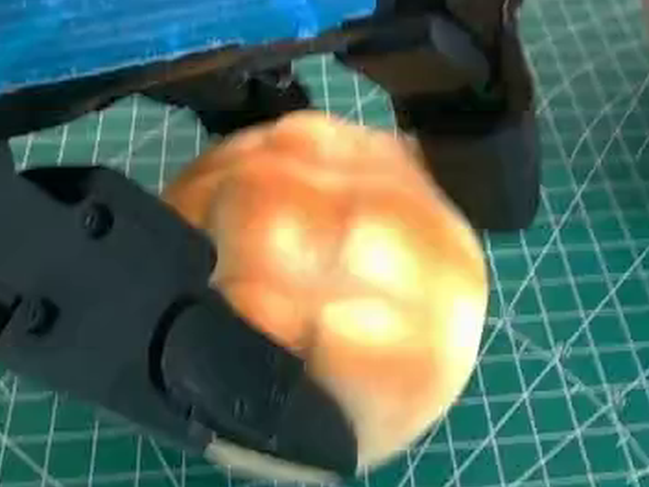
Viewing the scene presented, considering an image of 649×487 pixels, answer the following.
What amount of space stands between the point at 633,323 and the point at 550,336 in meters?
0.021

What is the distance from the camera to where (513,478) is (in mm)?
156

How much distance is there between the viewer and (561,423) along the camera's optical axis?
16.2 centimetres

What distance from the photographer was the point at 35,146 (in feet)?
0.681

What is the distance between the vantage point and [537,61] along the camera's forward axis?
0.746ft

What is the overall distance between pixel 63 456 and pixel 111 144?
8.7 centimetres

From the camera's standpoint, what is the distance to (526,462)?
0.518 ft

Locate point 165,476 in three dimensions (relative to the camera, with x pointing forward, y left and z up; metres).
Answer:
(0.157, 0.033, -0.048)

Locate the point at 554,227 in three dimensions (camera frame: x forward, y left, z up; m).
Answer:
(0.191, -0.061, 0.004)

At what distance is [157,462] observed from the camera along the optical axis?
159mm

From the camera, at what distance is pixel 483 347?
17.2cm

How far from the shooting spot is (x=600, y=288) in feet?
0.593

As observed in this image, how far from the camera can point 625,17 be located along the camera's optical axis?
0.784 ft

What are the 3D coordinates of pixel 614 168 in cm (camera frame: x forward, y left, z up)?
(20.2, -8.3, 2.1)
